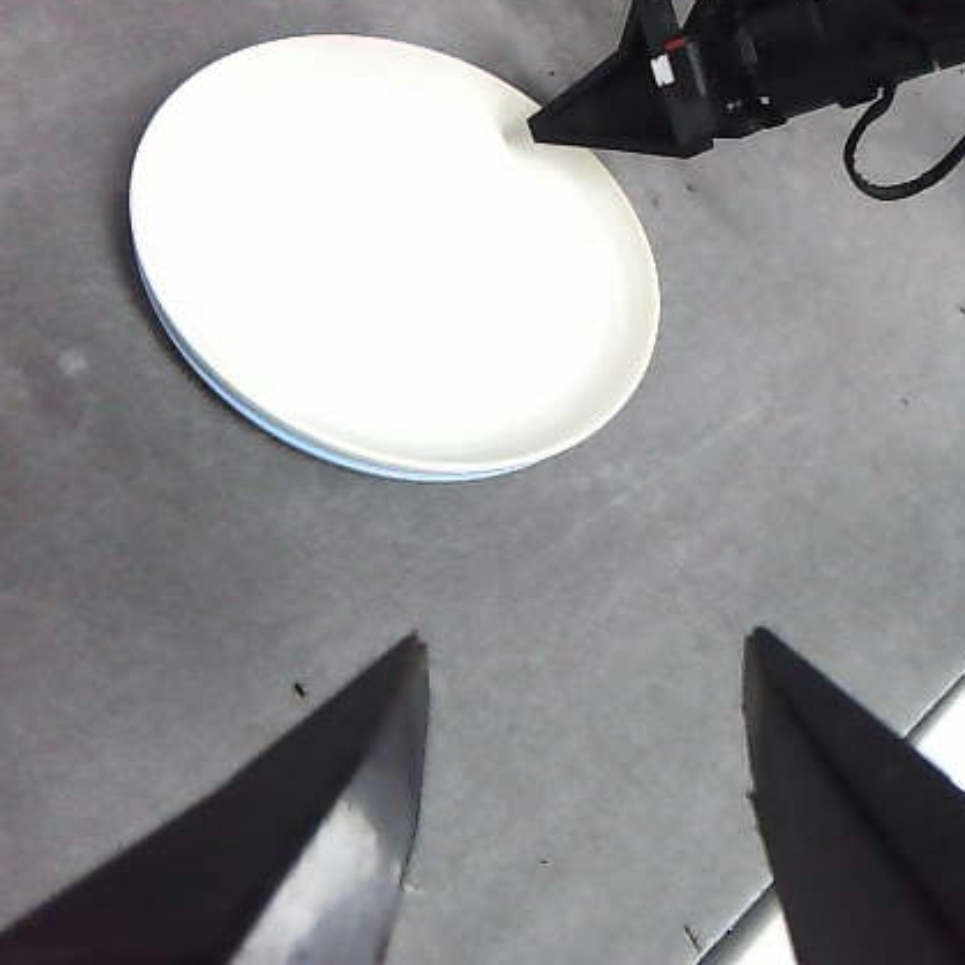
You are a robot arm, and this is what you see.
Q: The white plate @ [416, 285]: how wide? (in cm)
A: about 20.7 centimeters
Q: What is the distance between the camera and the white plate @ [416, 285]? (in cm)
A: about 41.8 centimeters
